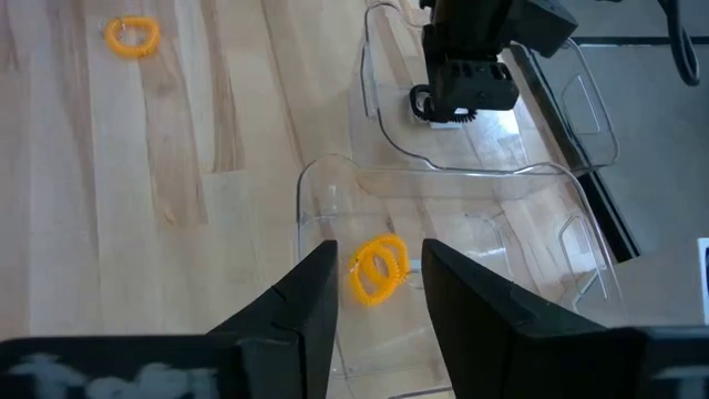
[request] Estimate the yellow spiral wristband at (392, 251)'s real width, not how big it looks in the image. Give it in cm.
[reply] 6.9 cm
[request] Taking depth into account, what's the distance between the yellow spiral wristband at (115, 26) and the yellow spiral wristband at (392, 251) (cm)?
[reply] 37.1 cm
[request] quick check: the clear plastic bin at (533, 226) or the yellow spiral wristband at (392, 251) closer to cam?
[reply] The yellow spiral wristband
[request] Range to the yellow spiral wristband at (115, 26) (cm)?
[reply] 37.5 cm
